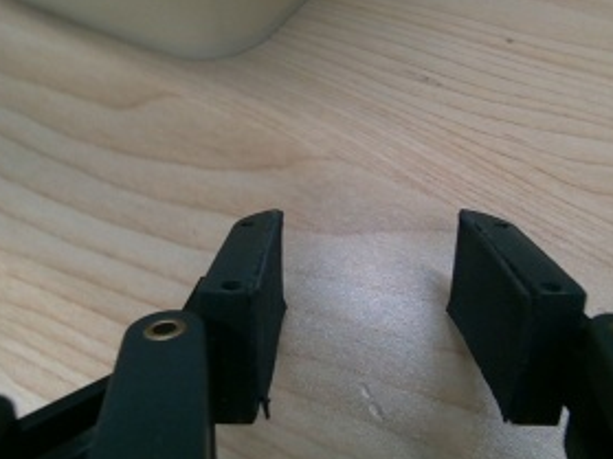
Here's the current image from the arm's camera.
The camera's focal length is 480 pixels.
sensor-to-spot at pixel (88,139) distance:
0.140 metres
sensor-to-spot at pixel (77,42) distance:
0.163 metres
sensor-to-spot at pixel (97,352) distance:
0.108 metres
sensor-to-spot at pixel (379,359) distance:
0.103 metres
sensor-to-spot at pixel (530,310) distance:
0.067 metres
sensor-to-spot at pixel (394,429) distance:
0.096 metres
